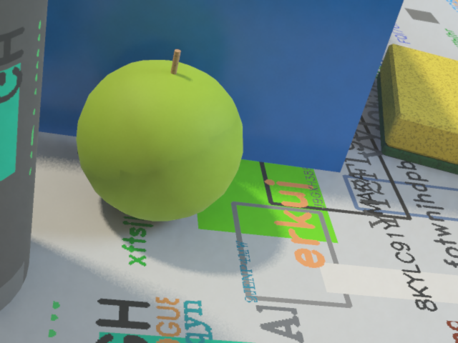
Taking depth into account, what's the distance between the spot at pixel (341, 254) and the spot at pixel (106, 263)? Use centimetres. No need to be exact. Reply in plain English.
Around 11 cm.

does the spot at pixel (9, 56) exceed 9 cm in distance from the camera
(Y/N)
Y.

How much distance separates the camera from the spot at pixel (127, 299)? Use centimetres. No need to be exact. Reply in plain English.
27 cm from the camera.

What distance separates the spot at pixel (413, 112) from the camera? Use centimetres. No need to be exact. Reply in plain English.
Somewhere near 40 cm.

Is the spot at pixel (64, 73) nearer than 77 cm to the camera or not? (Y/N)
Y.

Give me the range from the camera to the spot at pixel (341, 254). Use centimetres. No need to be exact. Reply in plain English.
That's 32 cm.

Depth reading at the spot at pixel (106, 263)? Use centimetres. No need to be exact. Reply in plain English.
About 29 cm from the camera.

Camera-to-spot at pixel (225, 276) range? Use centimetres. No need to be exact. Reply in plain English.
I'd say 29 cm.

